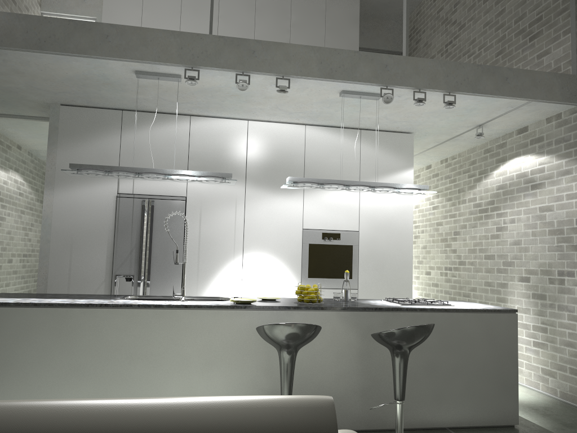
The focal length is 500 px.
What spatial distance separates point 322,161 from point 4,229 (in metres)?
3.88

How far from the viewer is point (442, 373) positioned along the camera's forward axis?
4.12 metres

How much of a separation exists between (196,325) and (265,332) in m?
0.70

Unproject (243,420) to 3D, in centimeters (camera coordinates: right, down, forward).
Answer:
(-19, 89, 217)

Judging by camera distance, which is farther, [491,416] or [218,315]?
[491,416]

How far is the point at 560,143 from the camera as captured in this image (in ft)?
17.4

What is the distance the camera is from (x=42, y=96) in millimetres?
5335

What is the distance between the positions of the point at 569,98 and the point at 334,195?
8.73 ft

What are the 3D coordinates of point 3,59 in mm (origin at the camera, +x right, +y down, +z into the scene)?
(-2479, -1363, 4340)

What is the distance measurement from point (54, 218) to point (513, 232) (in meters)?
5.29

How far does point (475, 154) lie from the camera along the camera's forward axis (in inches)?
272

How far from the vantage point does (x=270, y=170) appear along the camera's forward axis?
19.5 ft

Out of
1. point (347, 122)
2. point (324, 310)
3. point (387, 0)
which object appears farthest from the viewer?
point (387, 0)

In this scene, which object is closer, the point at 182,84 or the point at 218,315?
the point at 218,315

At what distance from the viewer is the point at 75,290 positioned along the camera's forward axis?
5.43 metres

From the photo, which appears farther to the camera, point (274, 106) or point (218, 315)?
point (274, 106)

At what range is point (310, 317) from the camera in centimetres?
396

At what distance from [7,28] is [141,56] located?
42.4 inches

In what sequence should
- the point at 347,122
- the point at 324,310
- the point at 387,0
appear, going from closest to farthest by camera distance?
the point at 324,310
the point at 347,122
the point at 387,0

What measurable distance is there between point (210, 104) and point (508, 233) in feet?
12.7

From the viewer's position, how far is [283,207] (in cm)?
593

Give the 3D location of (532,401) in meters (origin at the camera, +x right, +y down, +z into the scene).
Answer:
(2.46, 1.87, 5.05)

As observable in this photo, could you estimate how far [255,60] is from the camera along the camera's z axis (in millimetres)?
4461
